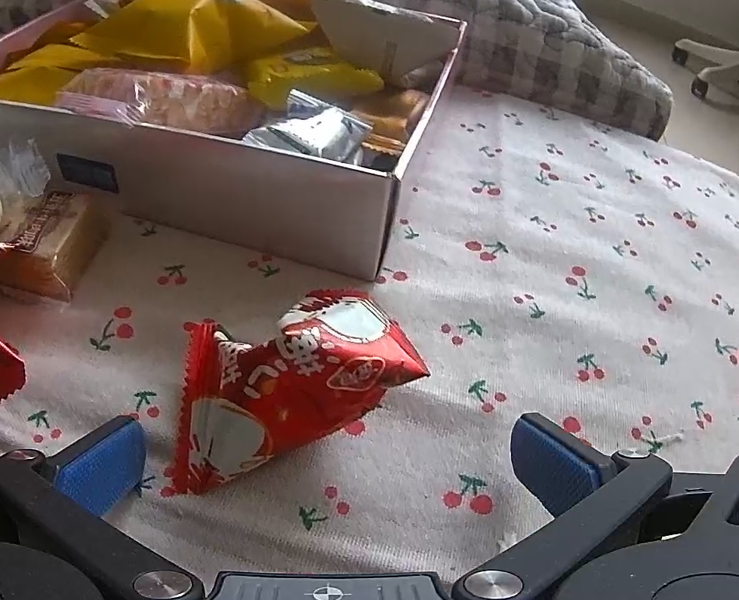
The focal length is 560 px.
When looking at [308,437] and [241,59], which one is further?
[241,59]

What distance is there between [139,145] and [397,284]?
0.110m

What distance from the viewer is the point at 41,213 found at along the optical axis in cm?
18.2

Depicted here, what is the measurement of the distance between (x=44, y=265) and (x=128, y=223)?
5.1 cm

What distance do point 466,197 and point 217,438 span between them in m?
0.168

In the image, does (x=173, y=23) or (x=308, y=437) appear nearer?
(x=308, y=437)

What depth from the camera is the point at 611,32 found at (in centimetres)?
171.7

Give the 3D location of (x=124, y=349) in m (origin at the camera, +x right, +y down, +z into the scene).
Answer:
(-0.080, 0.016, 0.172)

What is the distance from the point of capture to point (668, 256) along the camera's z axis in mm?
246

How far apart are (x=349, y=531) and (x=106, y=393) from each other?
3.33 inches

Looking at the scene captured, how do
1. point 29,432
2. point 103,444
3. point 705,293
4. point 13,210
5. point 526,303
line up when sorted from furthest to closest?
1. point 705,293
2. point 526,303
3. point 13,210
4. point 29,432
5. point 103,444

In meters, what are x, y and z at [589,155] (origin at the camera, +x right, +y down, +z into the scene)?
(0.129, -0.083, 0.305)

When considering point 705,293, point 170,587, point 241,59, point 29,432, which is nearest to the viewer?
point 170,587

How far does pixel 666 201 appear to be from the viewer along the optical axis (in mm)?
279

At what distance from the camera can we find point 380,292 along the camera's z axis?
20.6 centimetres

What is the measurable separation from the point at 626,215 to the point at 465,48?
0.525 feet

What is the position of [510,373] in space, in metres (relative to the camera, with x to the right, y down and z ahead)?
(0.048, 0.025, 0.185)

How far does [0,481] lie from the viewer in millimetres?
72

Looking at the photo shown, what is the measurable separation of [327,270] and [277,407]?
0.081m

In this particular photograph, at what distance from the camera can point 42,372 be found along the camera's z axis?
160 mm

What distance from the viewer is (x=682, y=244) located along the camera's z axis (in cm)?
25.5

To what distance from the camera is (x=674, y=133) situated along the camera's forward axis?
45.84 inches

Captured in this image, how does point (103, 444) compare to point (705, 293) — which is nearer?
point (103, 444)
